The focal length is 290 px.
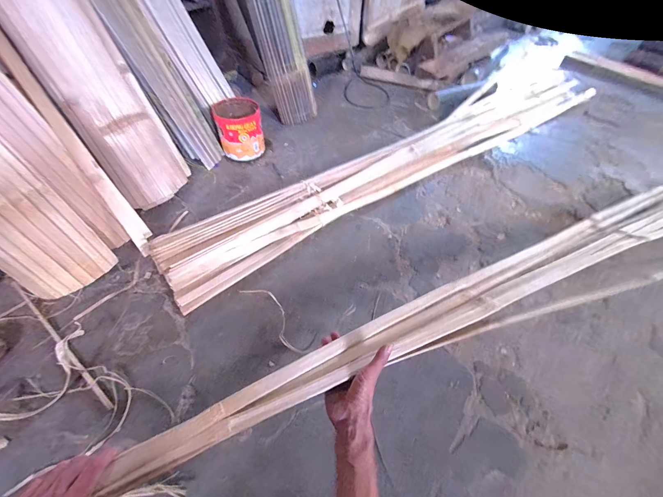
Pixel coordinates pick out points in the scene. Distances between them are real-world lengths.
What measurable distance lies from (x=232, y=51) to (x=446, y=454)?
1701mm

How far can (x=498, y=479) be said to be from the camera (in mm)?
515

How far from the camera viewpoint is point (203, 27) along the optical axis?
1.296 meters

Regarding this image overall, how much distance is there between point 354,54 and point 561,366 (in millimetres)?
1510

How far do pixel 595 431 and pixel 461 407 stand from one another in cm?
25.6

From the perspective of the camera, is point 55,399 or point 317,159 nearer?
point 55,399

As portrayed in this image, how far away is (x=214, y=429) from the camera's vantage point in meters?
0.401

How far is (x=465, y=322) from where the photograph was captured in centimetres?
51.9

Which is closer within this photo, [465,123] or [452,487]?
[452,487]

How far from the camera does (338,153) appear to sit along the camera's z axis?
106.7 cm

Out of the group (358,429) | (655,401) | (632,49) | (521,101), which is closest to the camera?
(358,429)

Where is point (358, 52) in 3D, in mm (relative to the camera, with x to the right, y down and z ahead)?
(132, -975, 1446)

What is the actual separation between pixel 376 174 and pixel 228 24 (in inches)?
42.57

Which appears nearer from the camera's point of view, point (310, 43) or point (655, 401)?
point (655, 401)

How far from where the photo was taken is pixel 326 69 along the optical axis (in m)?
1.423

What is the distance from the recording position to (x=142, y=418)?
1.802 ft

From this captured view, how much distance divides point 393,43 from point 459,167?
801mm

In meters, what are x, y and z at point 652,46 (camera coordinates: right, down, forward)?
(1.968, -1.240, 1.782)

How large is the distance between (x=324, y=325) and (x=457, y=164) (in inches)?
30.71

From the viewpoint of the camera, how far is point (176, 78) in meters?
0.915

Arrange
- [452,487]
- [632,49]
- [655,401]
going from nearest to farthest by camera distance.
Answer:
[452,487] → [655,401] → [632,49]

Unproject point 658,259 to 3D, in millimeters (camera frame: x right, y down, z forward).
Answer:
(933, 32, 830)

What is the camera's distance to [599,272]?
2.593ft
